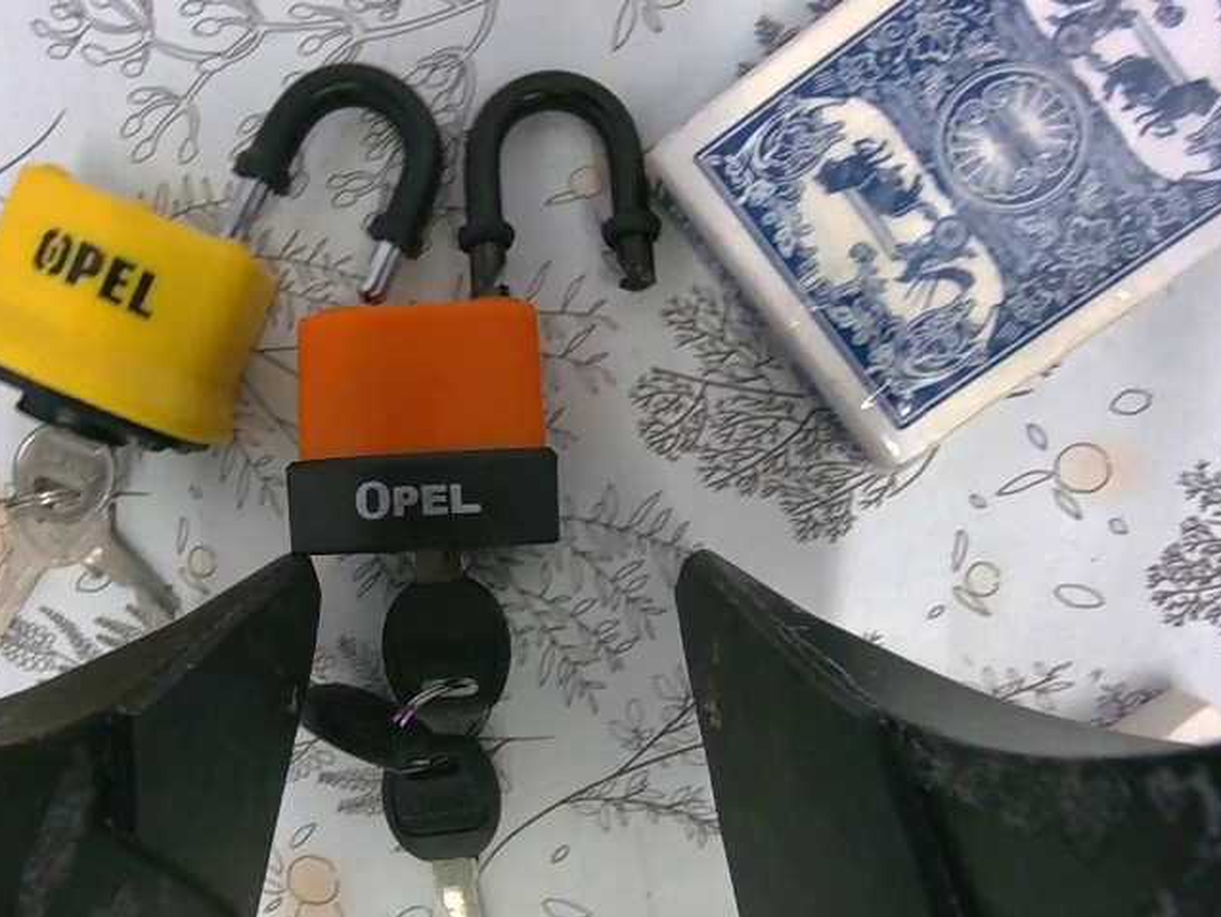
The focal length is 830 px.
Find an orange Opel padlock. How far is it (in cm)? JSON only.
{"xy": [423, 473], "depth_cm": 13.7}
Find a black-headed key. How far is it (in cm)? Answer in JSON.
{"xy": [441, 803], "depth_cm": 15.4}
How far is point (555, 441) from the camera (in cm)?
15.5
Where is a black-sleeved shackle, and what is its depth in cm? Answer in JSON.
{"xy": [552, 90], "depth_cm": 14.7}
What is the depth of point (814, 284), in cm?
13.0
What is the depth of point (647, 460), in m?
0.15
